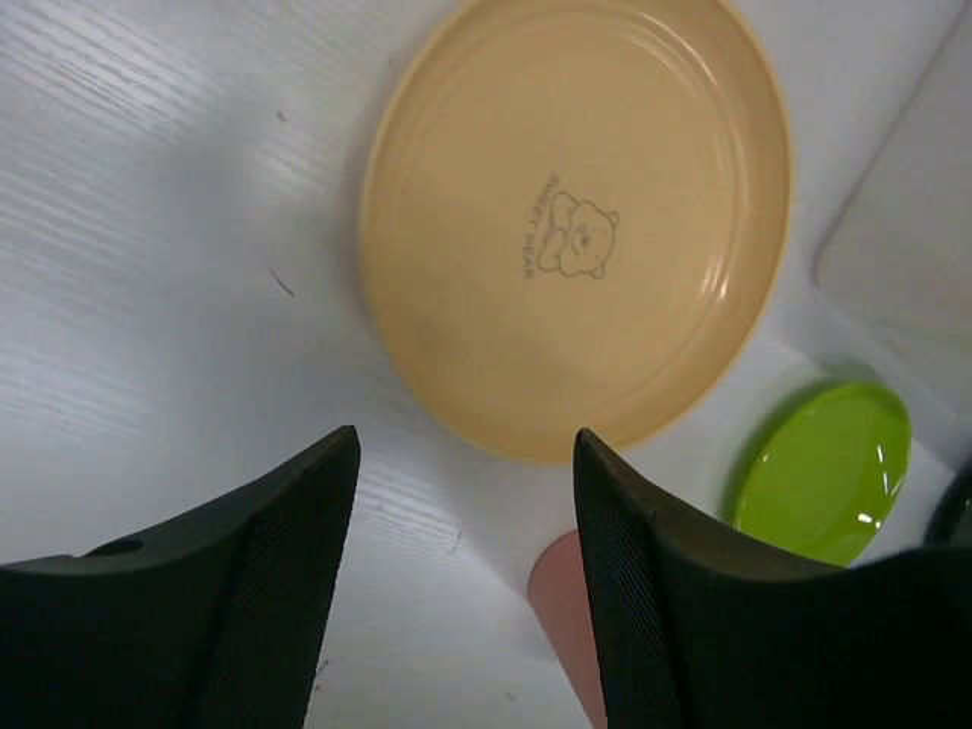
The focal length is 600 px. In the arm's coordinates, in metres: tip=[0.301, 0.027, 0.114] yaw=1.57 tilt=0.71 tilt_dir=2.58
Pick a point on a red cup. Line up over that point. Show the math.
Red cup: at (562, 608)
Going straight down, the gripper lands at: (368, 344)
Gap right in the picture ≈ 0.082 m
Gap up in the picture ≈ -0.136 m
Picture right, in the arm's axes = (cos(yaw), sin(yaw)) = (cos(1.57), sin(1.57)) = (0.001, 1.000)
Picture up, in the arm's axes = (-sin(yaw), cos(yaw)) = (-1.000, 0.001)
Move = gap right * picture right + gap up * picture up = 0.082 * (0.001, 1.000) + (-0.136) * (-1.000, 0.001) = (0.136, 0.082) m
Target = tip + move = (0.301, 0.027) + (0.136, 0.082) = (0.437, 0.109) m
Length of the move = sqrt(0.136^2 + 0.082^2) = 0.159 m
Already lined up (within 0.02 m)? 0.159 >= 0.02, so no
